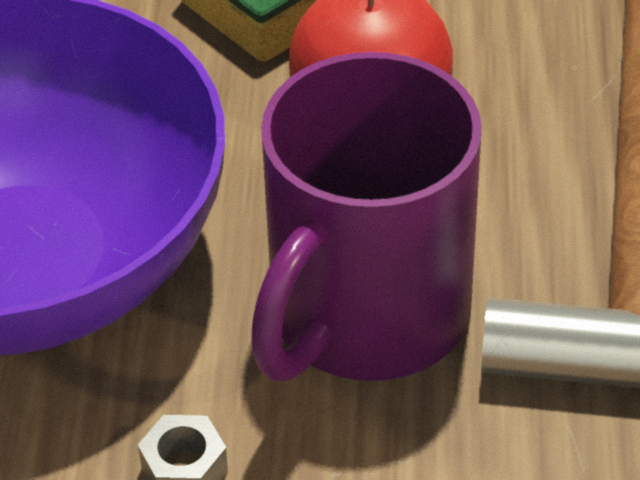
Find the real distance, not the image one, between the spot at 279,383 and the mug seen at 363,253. Around 7.3 cm.
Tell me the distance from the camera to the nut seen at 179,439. Somewhere near 65.8 cm.
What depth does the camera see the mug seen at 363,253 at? The camera is 63.1 cm from the mug seen at 363,253.
